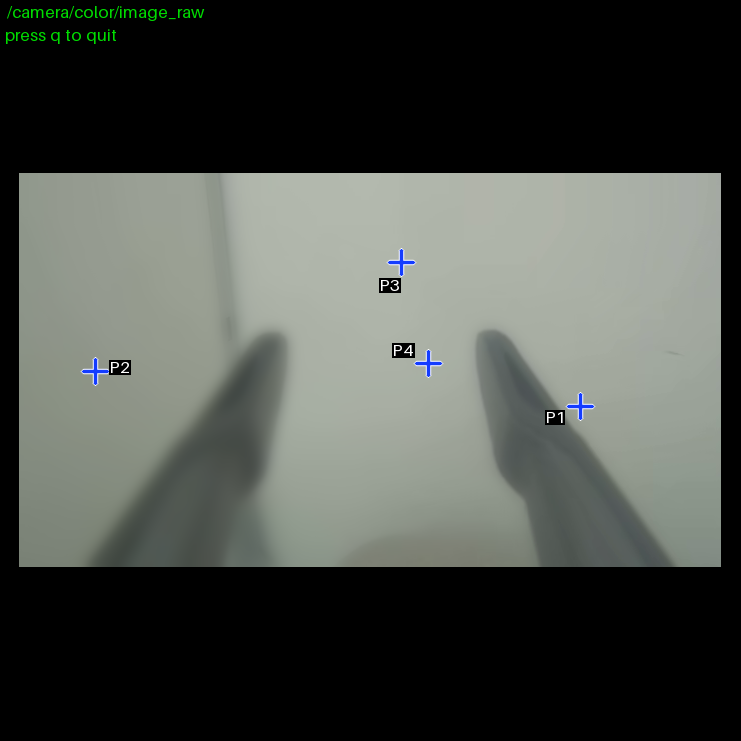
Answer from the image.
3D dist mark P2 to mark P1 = 58.7cm
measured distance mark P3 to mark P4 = 13.8cm
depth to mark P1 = 56.1cm
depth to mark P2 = 60.7cm
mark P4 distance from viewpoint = 64.3cm
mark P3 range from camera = 61.6cm
